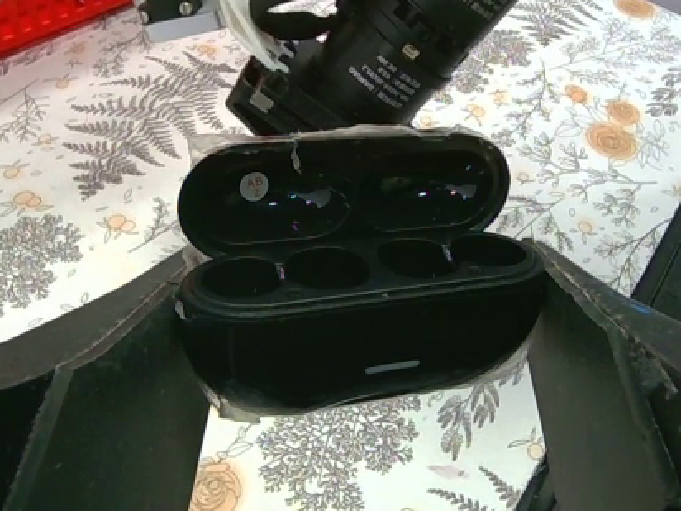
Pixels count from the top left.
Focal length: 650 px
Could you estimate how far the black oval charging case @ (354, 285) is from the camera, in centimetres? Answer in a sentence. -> From where the picture was taken, the black oval charging case @ (354, 285) is about 11.3 cm away.
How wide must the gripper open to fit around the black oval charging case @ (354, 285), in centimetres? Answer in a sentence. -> To fit around the black oval charging case @ (354, 285), the fingers should spread 6.4 cm.
